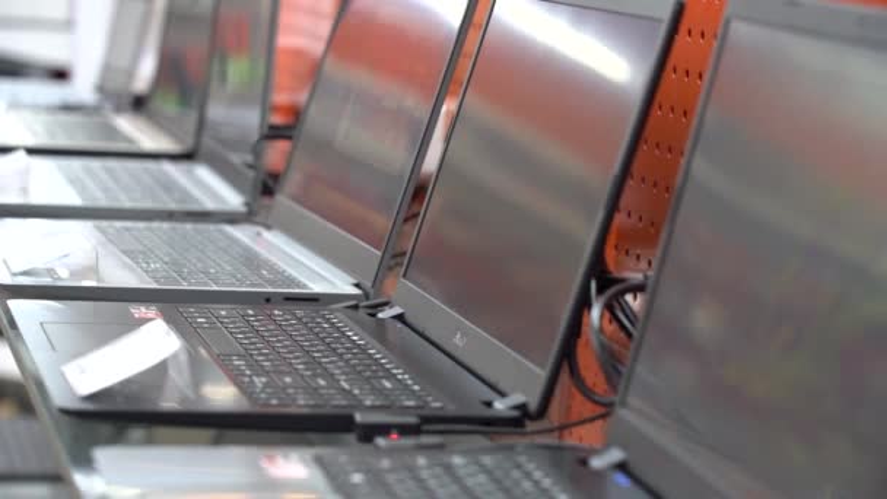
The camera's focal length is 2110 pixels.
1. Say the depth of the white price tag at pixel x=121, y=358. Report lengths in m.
1.147 metres
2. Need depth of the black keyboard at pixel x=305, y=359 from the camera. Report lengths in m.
1.254 metres
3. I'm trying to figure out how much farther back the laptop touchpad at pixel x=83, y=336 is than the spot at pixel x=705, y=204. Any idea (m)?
0.174 metres
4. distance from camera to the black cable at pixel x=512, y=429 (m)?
1.185 metres
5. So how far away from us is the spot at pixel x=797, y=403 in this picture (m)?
1.020 metres
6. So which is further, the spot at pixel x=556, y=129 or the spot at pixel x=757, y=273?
the spot at pixel x=556, y=129
